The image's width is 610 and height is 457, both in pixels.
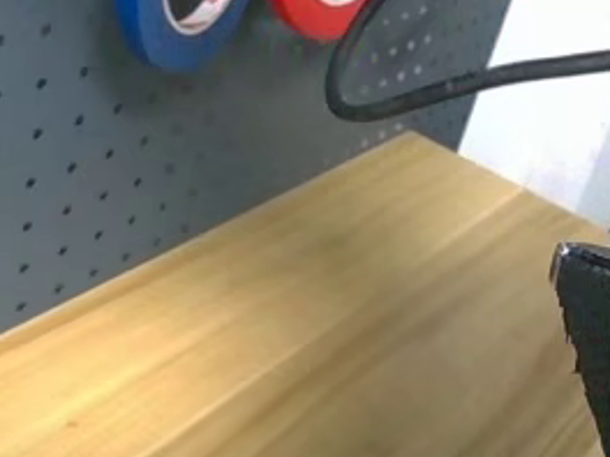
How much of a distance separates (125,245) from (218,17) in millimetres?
152

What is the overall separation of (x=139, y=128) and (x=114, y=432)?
0.528 ft

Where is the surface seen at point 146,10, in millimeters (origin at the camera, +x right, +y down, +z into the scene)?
(-68, -94, 382)

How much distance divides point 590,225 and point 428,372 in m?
0.245

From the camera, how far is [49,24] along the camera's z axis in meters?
0.369

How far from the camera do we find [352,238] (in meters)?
0.586

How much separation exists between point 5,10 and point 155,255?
0.752 ft

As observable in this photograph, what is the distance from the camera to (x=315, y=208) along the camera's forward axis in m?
0.599

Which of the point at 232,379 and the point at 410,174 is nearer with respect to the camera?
the point at 232,379

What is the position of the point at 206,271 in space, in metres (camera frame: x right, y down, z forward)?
(-0.057, 0.024, 0.512)

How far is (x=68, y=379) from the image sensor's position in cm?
42.2

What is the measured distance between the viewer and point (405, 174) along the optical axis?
0.676 meters

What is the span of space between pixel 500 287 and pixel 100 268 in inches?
9.85

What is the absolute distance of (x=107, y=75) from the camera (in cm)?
42.4

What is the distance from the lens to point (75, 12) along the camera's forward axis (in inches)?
14.79

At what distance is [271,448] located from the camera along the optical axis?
1.415 ft

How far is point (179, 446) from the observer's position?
415 mm

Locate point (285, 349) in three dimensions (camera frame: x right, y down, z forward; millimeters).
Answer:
(-12, 63, 486)

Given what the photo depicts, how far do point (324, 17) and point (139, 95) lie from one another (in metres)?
0.107
